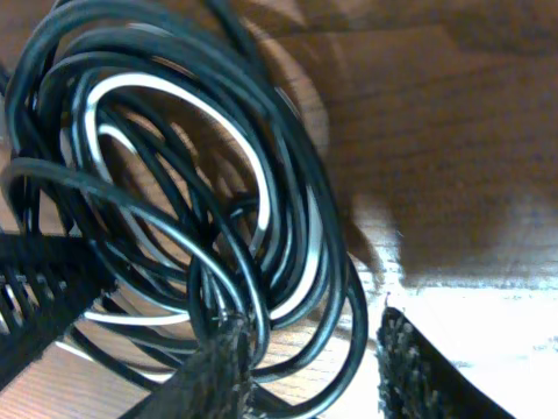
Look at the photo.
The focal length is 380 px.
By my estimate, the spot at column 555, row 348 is 4 inches from the camera.
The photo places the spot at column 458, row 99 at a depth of 3 inches.
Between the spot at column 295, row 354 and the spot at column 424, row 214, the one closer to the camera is the spot at column 424, row 214.
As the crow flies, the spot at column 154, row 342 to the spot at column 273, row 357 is 2 inches.
